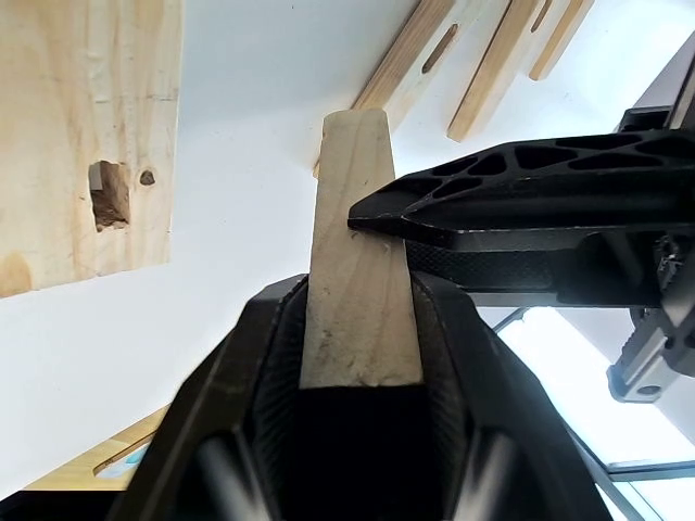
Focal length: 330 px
What's the distance to the short crossbar at [351, 183] from the camera position?
11.3 centimeters
Guess how far the spot at pixel [382, 129] is from the lens.
13.4 centimeters
How far are the spot at pixel [274, 328] and the short crossbar at [351, 183] from each other?
6.3 centimeters
How far back from the lens is the spot at pixel [337, 94]?
21.3 centimeters
Find the distance between the spot at pixel [122, 51] and the camera.
10.9 centimeters
how far past the spot at pixel [274, 328] is the spot at pixel [304, 132], depth-wise
15.3 centimeters
Please tell me the depth of the spot at pixel [475, 225] as seen from the camera.
8.6 centimeters
What's the length of the vector from the spot at pixel [304, 132] to the spot at pixel [337, 94]?
3.2 centimeters
